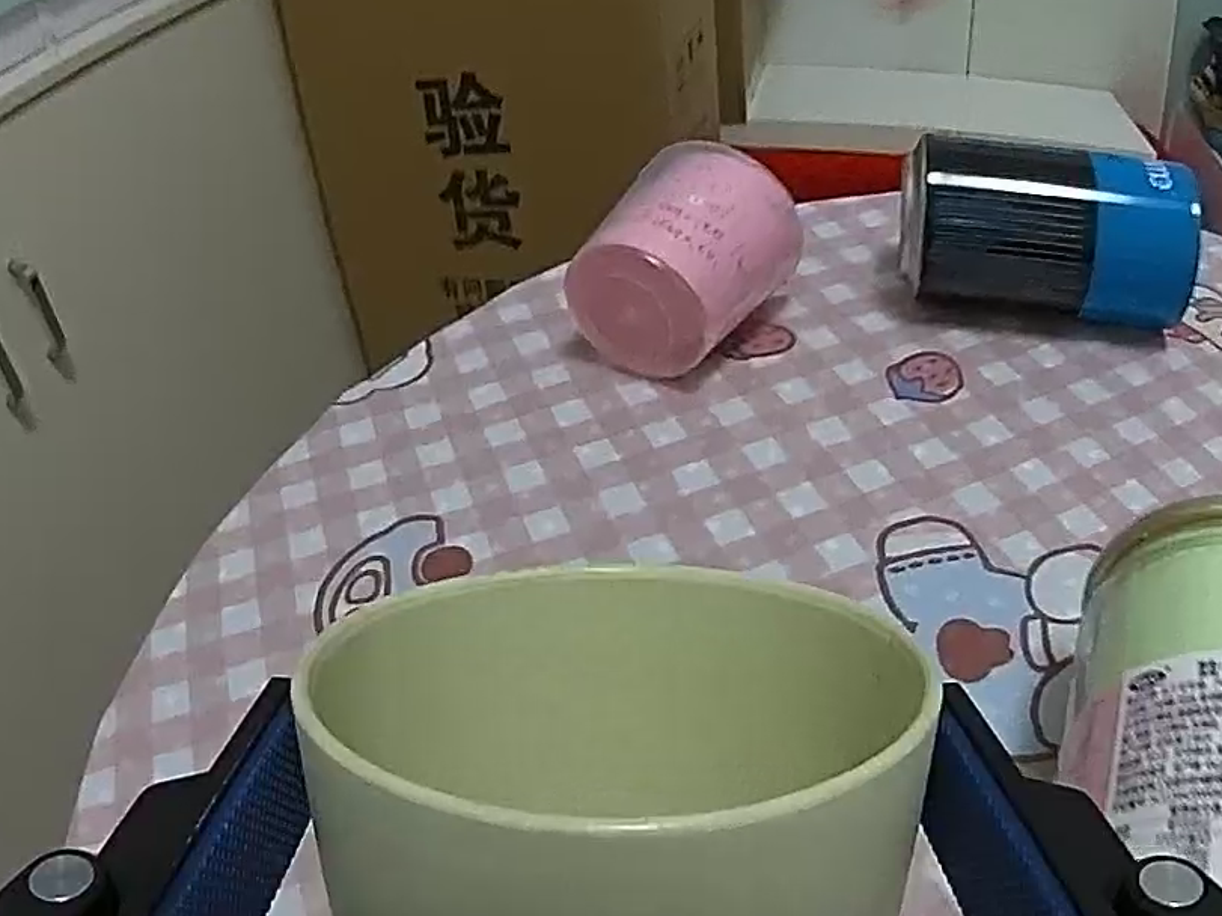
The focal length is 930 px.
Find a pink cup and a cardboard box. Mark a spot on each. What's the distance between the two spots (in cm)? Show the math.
Pink cup: at (696, 244), depth ≈ 30.2 cm
Cardboard box: at (496, 33), depth ≈ 91.5 cm
Difference in the image plane ≈ 40.5 cm
Depth difference = 91.5 − 30.2 = 61.3 cm
Total distance = √(difference in the image plane² + depth difference²) = √(40.5² + 61.3²) = 73.5 cm
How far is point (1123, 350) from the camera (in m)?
0.318
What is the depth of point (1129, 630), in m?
0.164
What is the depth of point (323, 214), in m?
1.138
